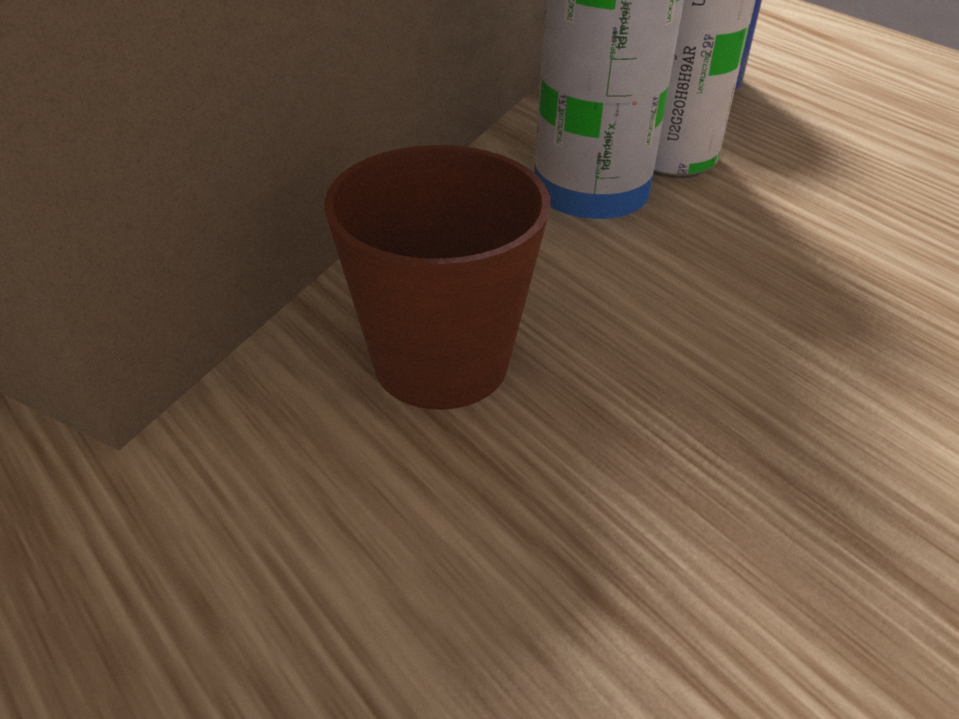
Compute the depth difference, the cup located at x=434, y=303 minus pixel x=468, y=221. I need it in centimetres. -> about -5.8 cm
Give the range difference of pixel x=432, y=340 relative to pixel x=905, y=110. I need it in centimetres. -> about -24.3 cm
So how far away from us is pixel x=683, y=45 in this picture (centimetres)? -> about 41.7 cm
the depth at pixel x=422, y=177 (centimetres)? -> about 33.0 cm
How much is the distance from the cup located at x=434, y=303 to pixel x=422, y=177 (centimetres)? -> about 7.3 cm
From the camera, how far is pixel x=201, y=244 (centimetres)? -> about 31.4 cm
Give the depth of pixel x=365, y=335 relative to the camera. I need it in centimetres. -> about 31.9 cm
